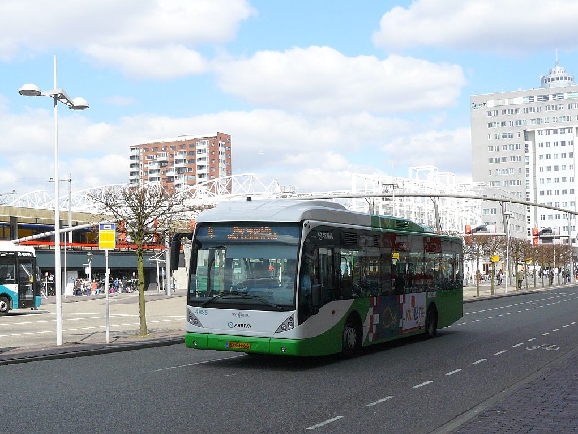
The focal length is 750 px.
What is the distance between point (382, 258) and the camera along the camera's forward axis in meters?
16.5

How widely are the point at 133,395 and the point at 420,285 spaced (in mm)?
9934

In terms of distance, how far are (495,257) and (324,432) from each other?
4489 cm

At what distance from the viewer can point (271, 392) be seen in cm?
1076

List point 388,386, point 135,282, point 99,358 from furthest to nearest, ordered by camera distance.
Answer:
1. point 135,282
2. point 99,358
3. point 388,386

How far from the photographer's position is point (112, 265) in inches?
2901

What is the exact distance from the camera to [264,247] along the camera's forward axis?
13398mm

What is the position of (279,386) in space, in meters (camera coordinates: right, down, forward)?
(-0.15, 2.59, 11.41)

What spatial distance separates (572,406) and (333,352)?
18.4ft

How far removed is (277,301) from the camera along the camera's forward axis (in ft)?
42.8

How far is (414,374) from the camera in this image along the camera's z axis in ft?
42.1

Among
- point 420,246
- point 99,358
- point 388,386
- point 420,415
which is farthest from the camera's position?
point 420,246

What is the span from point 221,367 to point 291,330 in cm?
179

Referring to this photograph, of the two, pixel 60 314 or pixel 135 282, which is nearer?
pixel 60 314

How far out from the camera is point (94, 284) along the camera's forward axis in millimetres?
63619

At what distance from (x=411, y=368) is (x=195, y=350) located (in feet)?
19.2

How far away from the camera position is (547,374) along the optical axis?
39.7 feet

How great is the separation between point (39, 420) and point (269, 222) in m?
6.07

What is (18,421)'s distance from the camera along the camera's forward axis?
8553 mm

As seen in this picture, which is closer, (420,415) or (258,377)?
(420,415)

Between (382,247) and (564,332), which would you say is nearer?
(382,247)

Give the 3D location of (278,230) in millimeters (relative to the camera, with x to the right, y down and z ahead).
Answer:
(-184, 251, 13492)

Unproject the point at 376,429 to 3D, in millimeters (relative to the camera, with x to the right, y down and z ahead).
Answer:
(968, 2338, 8242)
